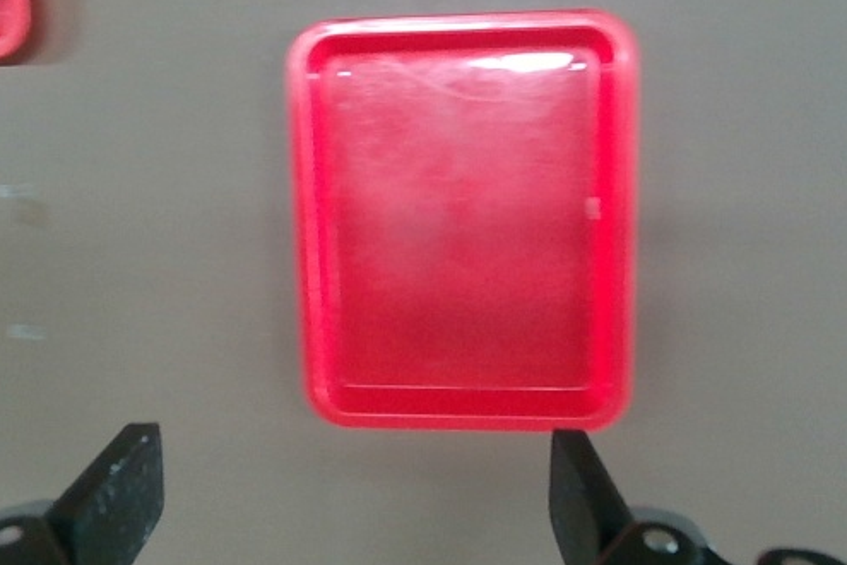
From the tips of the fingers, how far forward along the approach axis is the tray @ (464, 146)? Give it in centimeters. Around 38.3 centimeters forward.
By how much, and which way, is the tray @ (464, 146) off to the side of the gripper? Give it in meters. Approximately 0.061 meters right.
